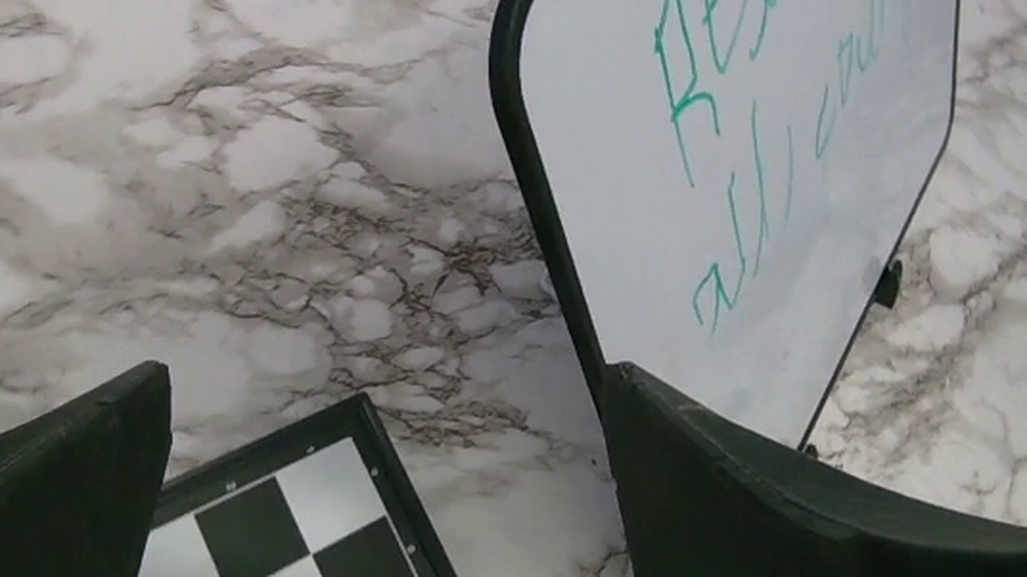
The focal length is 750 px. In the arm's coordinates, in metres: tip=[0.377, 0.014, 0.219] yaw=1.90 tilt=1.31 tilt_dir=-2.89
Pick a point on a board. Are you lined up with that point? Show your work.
Board: pixel (723, 56)
Spot straight below the gripper: (278, 502)
Offset right in the image ≈ 0.112 m
Offset up in the image ≈ 0.119 m
Image right, in the arm's axes = (cos(yaw), sin(yaw)) = (cos(1.90), sin(1.90)) = (-0.323, 0.946)
Image up, in the arm's axes = (-sin(yaw), cos(yaw)) = (-0.946, -0.323)
Move = offset right × image right + offset up × image up = 0.112 × (-0.323, 0.946) + 0.119 × (-0.946, -0.323) = (-0.149, 0.068) m
Goal = tip + move = (0.377, 0.014) + (-0.149, 0.068) = (0.228, 0.082) m
Length of the move = √((-0.149)² + 0.068²) = 0.164 m
Lined up (within 0.02 m)? 0.164 ≥ 0.02, so no
